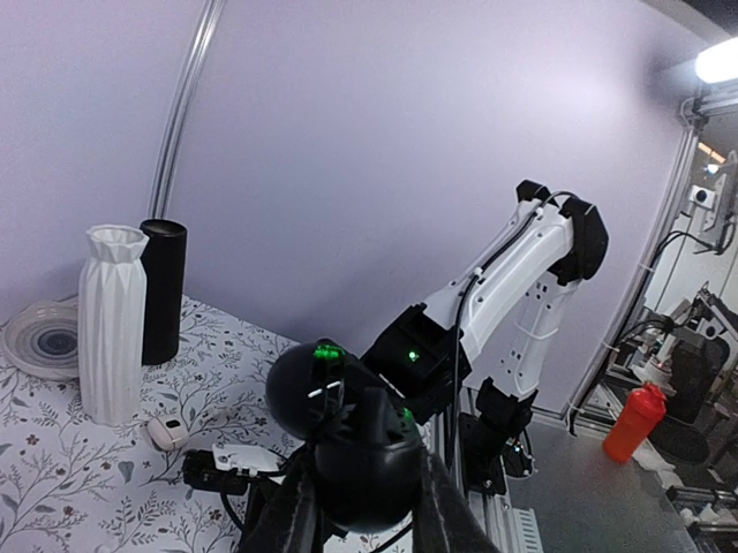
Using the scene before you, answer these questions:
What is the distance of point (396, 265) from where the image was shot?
2.466 feet

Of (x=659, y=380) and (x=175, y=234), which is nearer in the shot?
(x=175, y=234)

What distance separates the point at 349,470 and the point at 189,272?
85.6 centimetres

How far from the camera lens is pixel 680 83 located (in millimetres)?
561

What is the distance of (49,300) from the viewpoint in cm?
53.3

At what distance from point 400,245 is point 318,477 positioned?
0.675m

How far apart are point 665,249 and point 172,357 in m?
0.940

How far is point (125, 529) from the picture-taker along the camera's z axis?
280 mm

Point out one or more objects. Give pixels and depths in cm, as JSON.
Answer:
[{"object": "black charging case", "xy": [369, 472], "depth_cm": 7.2}]

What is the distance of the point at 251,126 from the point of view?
73.3 cm

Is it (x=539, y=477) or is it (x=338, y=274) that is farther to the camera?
(x=338, y=274)

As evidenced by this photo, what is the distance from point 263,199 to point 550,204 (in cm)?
55.9

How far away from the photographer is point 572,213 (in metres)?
0.360

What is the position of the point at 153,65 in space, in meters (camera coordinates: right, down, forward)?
(-0.408, -0.399, 0.612)

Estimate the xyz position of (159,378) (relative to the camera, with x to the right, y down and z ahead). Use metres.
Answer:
(-0.306, 0.159, 0.517)

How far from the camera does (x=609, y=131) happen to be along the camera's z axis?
621 millimetres

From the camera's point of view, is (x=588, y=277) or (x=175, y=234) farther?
(x=175, y=234)

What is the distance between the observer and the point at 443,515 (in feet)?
0.213
